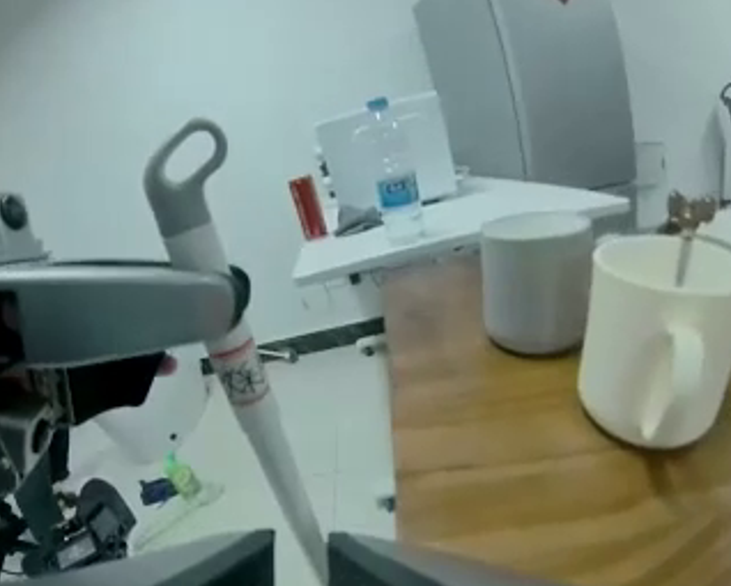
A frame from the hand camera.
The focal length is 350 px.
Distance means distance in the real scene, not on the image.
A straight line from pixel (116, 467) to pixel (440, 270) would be 1.79 m long.
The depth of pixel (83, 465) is 1.32 m.
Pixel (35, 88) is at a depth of 1.30 m.
